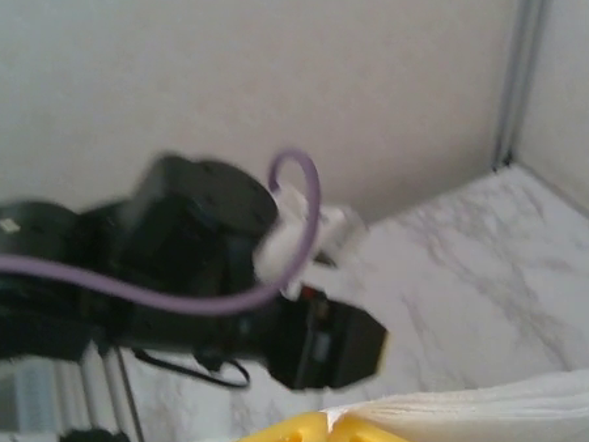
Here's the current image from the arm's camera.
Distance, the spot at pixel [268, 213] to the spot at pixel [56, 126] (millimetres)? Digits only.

395

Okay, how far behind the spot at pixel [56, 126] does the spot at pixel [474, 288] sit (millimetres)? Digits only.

128

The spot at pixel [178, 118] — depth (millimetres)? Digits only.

633

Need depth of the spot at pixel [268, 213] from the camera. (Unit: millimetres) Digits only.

282

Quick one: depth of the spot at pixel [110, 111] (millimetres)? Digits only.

593

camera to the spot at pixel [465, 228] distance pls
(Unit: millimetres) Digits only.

792

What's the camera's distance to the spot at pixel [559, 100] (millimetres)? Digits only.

785

